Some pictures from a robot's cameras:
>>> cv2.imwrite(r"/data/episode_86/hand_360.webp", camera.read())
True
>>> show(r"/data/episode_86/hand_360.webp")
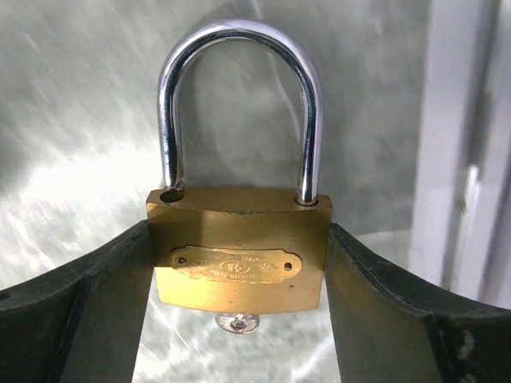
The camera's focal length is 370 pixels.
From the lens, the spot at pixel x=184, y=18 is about 116 mm away.
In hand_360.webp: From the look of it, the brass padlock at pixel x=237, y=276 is 141 mm from the camera.
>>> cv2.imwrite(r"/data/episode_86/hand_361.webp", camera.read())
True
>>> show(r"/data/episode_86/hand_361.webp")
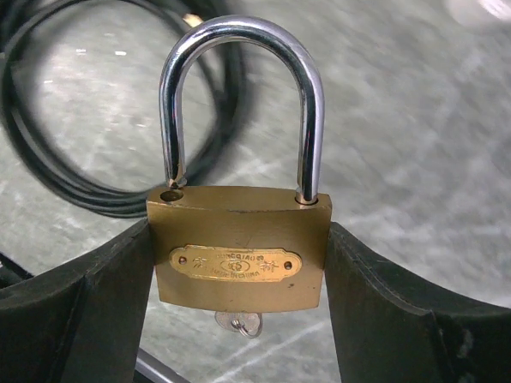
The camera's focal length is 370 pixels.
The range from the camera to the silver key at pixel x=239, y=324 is 185 mm.
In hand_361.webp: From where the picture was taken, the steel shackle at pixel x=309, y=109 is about 119 mm away.
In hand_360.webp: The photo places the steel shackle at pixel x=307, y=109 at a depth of 120 mm.
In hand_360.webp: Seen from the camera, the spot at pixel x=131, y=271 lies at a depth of 115 mm.
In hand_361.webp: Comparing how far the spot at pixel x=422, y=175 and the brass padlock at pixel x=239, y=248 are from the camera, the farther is the spot at pixel x=422, y=175.
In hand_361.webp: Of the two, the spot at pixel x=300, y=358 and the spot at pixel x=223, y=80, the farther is the spot at pixel x=300, y=358.
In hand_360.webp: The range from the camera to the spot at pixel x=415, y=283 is 85 mm.
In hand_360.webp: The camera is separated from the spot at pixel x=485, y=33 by 120 mm.
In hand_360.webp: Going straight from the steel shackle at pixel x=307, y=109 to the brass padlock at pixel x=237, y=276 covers 66 mm.
